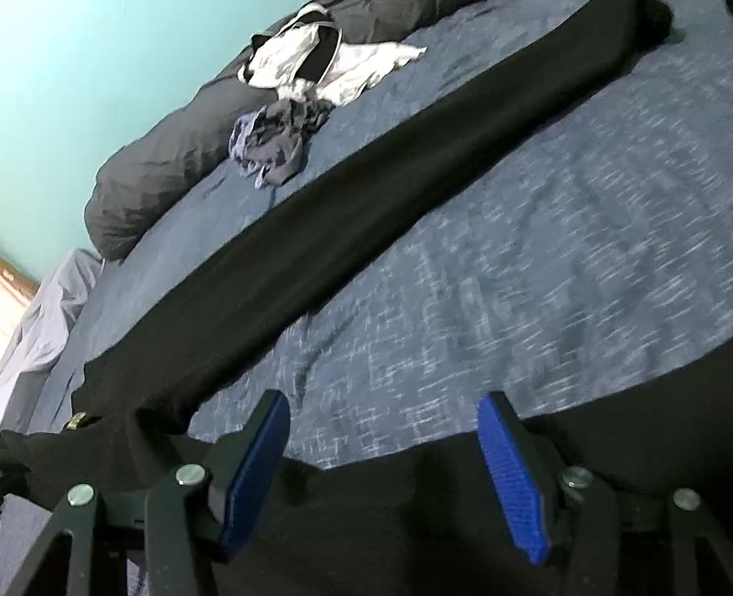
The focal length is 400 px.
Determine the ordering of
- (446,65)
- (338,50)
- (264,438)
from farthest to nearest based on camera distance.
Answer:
(338,50) → (446,65) → (264,438)

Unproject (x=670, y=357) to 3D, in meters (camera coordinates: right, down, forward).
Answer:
(0.128, 0.025, 0.129)

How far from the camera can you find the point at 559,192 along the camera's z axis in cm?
21.9

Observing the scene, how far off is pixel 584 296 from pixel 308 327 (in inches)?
7.45

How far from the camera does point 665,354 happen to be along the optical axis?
0.132 metres

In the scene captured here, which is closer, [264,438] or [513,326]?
[264,438]

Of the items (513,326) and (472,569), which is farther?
(513,326)

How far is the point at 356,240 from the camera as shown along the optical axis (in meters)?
0.295

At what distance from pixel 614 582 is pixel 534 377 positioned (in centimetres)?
13.3

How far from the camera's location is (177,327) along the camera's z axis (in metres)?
0.405

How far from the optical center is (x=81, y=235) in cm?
135.6

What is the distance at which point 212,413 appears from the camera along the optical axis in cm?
29.7

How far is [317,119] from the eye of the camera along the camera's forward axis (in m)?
0.611

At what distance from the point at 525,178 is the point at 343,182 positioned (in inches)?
6.77

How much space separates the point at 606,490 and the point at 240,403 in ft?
0.873

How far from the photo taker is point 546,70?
0.900 ft

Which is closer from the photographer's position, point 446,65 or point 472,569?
point 472,569

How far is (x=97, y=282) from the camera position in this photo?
1.171 meters

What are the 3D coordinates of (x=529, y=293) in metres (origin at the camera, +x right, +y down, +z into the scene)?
(0.086, -0.002, 0.197)

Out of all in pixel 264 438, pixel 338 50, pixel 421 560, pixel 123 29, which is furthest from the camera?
pixel 123 29

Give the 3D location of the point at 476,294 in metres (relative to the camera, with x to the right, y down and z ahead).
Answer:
(0.062, -0.002, 0.217)

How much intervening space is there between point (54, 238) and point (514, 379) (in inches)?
76.16

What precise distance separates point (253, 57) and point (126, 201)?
51.5cm
